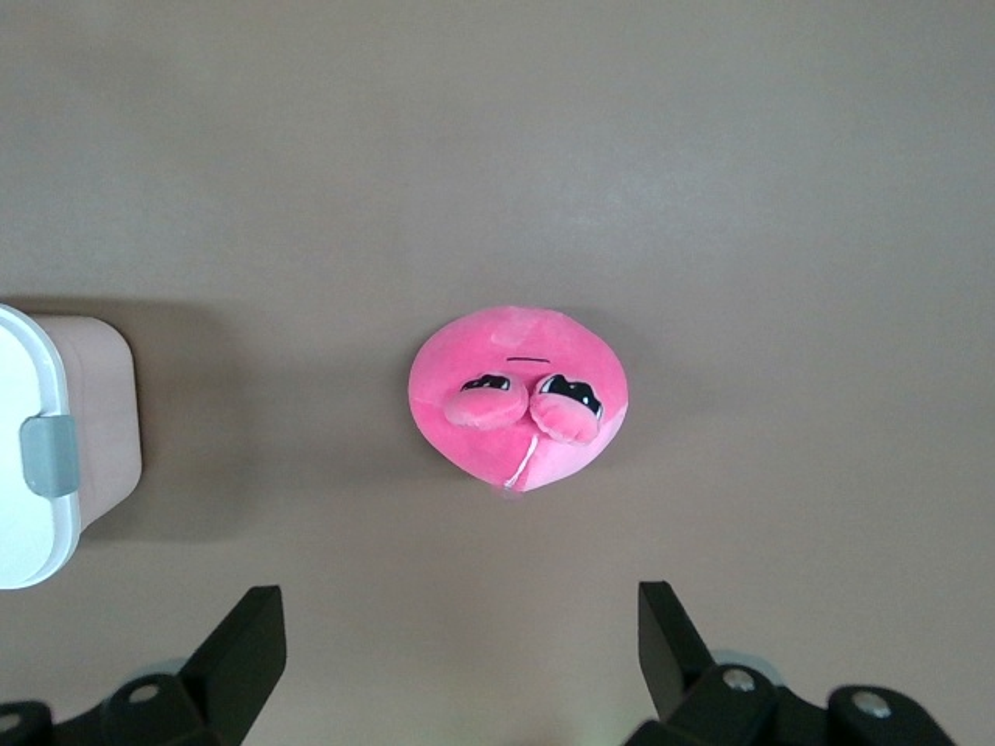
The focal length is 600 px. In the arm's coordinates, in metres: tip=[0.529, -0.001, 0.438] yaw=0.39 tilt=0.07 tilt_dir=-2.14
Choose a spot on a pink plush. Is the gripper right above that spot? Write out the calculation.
Pink plush: at (516, 392)
Where the gripper would land: (504, 402)
Error right in the picture ≈ 0.009 m
Error up in the picture ≈ 0.005 m
Picture right, in the arm's axes = (cos(yaw), sin(yaw)) = (cos(0.39), sin(0.39)) = (0.925, 0.380)
Picture up, in the arm's axes = (-sin(yaw), cos(yaw)) = (-0.380, 0.925)
Move = error right · picture right + error up · picture up = 0.009 · (0.925, 0.380) + 0.005 · (-0.380, 0.925) = (0.006, 0.008) m
New position = tip + move = (0.529, -0.001) + (0.006, 0.008) = (0.535, 0.007) m
Distance to move = √(0.006² + 0.008²) = 0.010 m
Lined up (within 0.02 m)? 0.010 < 0.02, so yes
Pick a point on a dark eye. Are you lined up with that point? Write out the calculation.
Dark eye: at (557, 384)
Where the gripper would land: (504, 402)
Error right in the picture ≈ 0.038 m
Error up in the picture ≈ 0.007 m
Picture right, in the arm's axes = (cos(yaw), sin(yaw)) = (cos(0.39), sin(0.39)) = (0.925, 0.380)
Picture up, in the arm's axes = (-sin(yaw), cos(yaw)) = (-0.380, 0.925)
Move = error right · picture right + error up · picture up = 0.038 · (0.925, 0.380) + 0.007 · (-0.380, 0.925) = (0.032, 0.021) m
New position = tip + move = (0.529, -0.001) + (0.032, 0.021) = (0.561, 0.020) m
Distance to move = √(0.032² + 0.021²) = 0.038 m
Lined up (within 0.02 m)? 0.038 ≥ 0.02, so no
